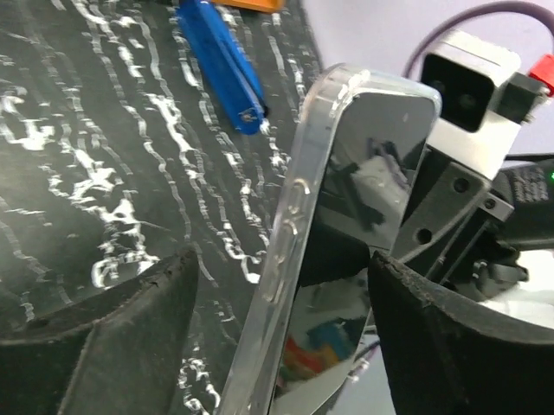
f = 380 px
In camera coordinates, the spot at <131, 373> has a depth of 8.8 cm.
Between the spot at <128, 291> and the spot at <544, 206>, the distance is 25.1 cm.
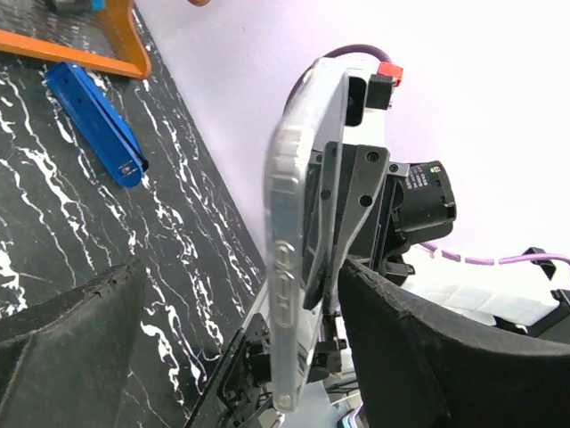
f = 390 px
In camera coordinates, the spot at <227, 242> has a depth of 66.7 cm.
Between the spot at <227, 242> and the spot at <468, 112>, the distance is 46.6 cm.
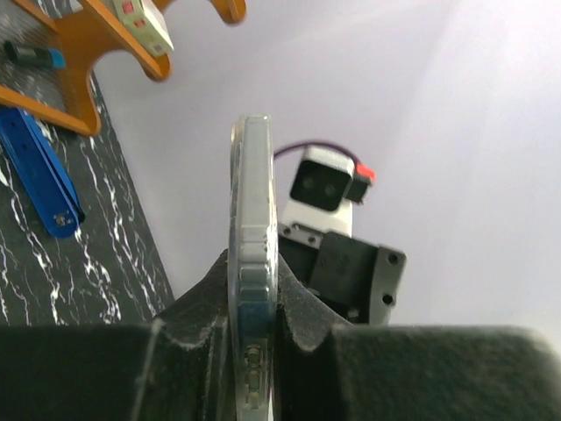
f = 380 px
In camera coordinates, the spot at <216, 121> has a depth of 75.9 cm.
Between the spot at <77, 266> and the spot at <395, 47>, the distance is 67.7 cm.
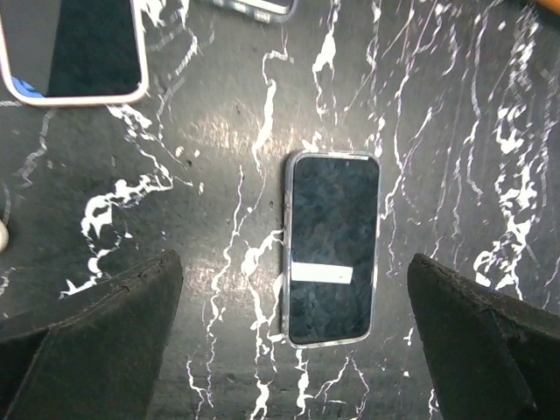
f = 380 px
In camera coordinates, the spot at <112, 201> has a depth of 24.9 cm.
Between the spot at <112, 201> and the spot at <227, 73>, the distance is 11.4 cm.
